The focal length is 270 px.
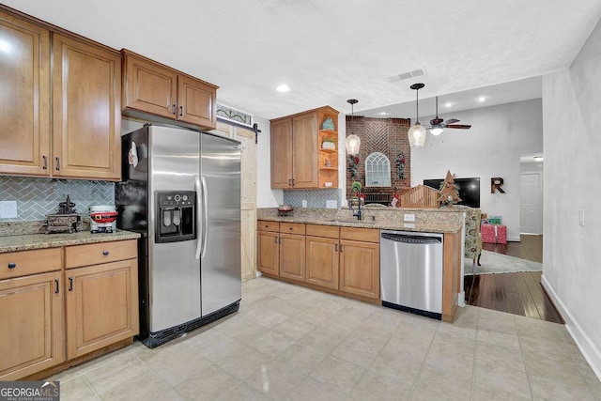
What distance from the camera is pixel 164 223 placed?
230 centimetres

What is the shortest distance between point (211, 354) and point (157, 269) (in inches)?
32.2

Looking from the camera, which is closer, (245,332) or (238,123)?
(245,332)

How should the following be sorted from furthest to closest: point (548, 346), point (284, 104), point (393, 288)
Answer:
point (284, 104)
point (393, 288)
point (548, 346)

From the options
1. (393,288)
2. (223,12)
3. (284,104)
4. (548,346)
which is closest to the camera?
(223,12)

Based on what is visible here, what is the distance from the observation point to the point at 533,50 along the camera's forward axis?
7.65ft

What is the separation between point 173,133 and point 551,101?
4.23 metres

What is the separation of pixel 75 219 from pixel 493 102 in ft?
29.3

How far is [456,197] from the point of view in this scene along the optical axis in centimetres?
359

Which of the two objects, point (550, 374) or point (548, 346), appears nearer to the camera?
point (550, 374)

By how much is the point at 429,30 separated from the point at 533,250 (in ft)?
21.0

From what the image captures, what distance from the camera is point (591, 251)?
2.10m

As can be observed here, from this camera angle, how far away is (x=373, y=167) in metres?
8.56

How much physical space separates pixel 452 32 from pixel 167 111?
2571 mm

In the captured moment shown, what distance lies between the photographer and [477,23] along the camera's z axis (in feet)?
6.51

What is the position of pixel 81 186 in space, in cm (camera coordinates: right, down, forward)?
(-200, -13, 249)

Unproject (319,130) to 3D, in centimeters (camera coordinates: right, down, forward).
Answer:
(28, -103, 397)

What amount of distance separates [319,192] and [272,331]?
2.32m

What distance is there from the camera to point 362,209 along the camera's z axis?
150 inches

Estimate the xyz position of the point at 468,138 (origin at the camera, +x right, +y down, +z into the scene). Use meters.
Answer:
(4.87, -1.80, 7.91)

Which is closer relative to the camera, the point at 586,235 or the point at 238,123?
the point at 586,235

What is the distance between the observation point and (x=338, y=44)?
228 centimetres

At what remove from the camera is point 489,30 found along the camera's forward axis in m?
2.07
